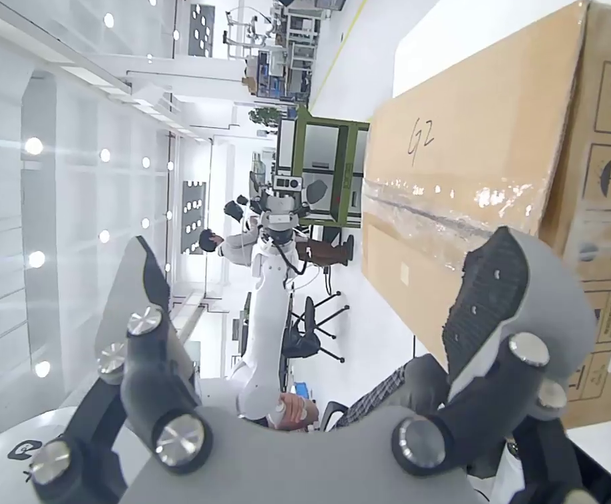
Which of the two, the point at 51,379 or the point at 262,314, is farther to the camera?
the point at 51,379

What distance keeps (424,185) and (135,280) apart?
0.253 meters

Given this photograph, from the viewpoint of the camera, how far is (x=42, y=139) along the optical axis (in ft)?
13.961

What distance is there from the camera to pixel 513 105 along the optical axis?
171 millimetres

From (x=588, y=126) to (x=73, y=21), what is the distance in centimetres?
586.5

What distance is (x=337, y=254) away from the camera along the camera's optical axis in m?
3.283

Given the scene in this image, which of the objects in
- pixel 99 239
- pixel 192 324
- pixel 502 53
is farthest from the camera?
pixel 192 324

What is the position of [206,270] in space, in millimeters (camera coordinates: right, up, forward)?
(-2051, -380, 6588)

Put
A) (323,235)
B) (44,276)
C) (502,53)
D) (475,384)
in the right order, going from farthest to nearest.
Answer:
(44,276)
(323,235)
(502,53)
(475,384)

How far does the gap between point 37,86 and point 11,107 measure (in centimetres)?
54.9

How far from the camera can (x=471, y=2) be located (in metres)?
0.444

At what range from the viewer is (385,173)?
1.252 feet

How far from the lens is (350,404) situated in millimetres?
3007

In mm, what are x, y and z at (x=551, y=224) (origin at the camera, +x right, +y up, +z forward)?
(124, 13, 153)

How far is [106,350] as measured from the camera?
3.28 inches

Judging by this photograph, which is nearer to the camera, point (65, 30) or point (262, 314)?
point (262, 314)

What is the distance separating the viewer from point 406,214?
32.4 centimetres

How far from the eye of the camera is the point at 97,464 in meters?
0.068

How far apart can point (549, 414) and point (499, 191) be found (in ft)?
0.495

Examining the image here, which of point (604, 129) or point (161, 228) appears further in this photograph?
point (161, 228)

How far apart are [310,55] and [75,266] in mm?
5223

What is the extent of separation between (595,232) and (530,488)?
5.55 inches

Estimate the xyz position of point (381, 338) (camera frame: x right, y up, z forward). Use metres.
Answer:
(0.551, -0.646, 2.427)
